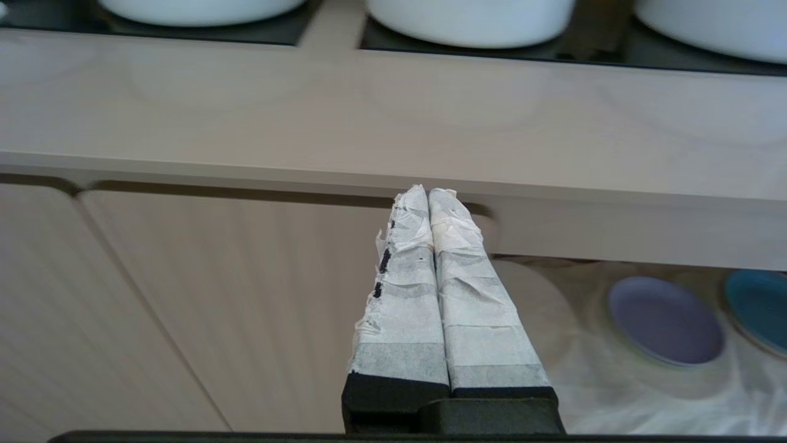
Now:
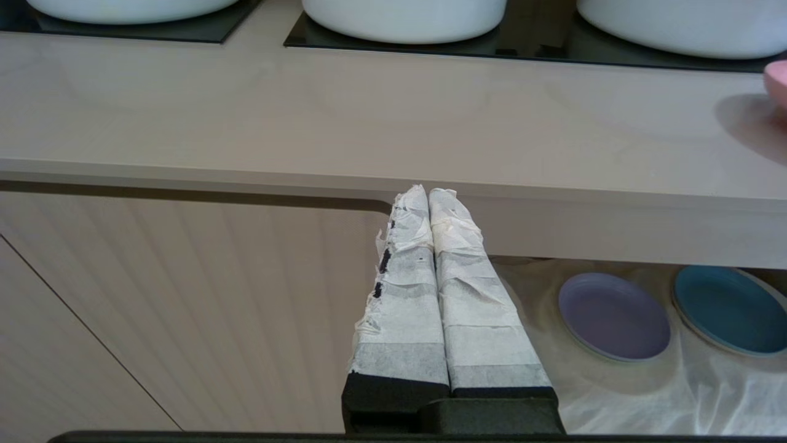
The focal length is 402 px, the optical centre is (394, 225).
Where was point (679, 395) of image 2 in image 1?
[735, 401]
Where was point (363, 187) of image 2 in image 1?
[467, 189]
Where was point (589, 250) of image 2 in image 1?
[674, 253]
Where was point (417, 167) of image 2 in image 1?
[518, 169]
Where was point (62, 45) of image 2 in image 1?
[141, 47]
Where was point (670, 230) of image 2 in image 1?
[763, 234]
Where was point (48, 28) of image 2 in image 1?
[121, 30]
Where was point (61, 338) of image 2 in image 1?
[130, 335]
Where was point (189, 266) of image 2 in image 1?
[275, 265]
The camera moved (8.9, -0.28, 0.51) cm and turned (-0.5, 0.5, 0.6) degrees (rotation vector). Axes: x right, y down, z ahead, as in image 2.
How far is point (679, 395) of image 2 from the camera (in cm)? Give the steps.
In image 1: (735, 401)
Lens distortion: small
With the camera's turn undone = (735, 401) rotated by (0.5, -0.5, -0.6) degrees = (730, 392)
Shift in x = 730 - 679 = 51 px
Pixels from centre = 730 - 394 = 336 px
Depth = (focal length * move right - pixels from centre * move ahead) / shift = (402 * 8.9 - 336 * 0.51) / 51 = (3577.8 - 171.36) / 51 = 3406.44 / 51 = 66.8 cm
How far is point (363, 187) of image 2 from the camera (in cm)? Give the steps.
In image 1: (467, 189)
Lens distortion: small
With the camera's turn undone = (467, 189) rotated by (0.5, -0.5, -0.6) degrees = (463, 185)
Shift in x = 463 - 363 = 100 px
Pixels from centre = 463 - 394 = 69 px
Depth = (focal length * move right - pixels from centre * move ahead) / shift = (402 * 8.9 - 69 * 0.51) / 100 = (3577.8 - 35.19) / 100 = 3542.61 / 100 = 35.4 cm
